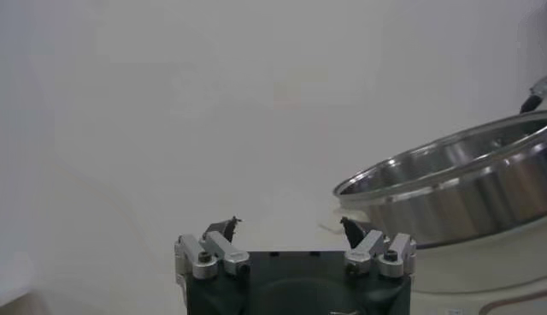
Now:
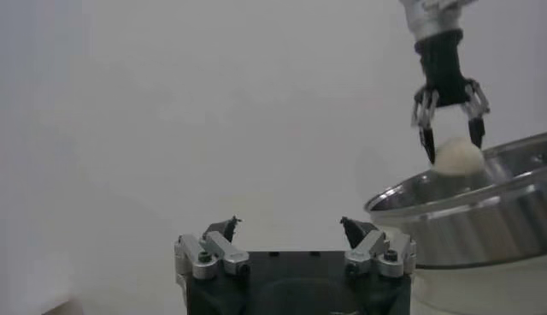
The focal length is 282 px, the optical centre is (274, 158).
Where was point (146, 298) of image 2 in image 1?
[115, 287]
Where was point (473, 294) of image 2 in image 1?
[432, 272]
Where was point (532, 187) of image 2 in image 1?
[489, 168]
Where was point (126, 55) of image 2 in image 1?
[86, 31]
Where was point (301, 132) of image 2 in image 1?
[274, 116]
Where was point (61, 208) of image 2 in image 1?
[17, 197]
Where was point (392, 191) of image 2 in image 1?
[362, 175]
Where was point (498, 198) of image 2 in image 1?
[457, 179]
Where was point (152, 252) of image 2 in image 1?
[120, 241]
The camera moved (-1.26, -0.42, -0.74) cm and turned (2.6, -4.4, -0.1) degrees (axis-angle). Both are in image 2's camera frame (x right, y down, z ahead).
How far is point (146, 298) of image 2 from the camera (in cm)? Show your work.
Same point in image 1: (115, 287)
Lens distortion: small
Corrected for the turn = (115, 287) rotated by (-2.6, 4.4, 0.1) degrees = (139, 297)
Parallax in x = 139 - 146 = -7 px, too small to triangulate
Estimated depth ≈ 60.5 cm
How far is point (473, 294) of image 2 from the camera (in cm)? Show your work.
Same point in image 1: (432, 272)
Lens distortion: small
Corrected for the turn = (432, 272) rotated by (-2.6, 4.4, 0.1) degrees = (465, 294)
Parallax in x = 465 - 473 = -8 px, too small to triangulate
Estimated depth ≈ 28.5 cm
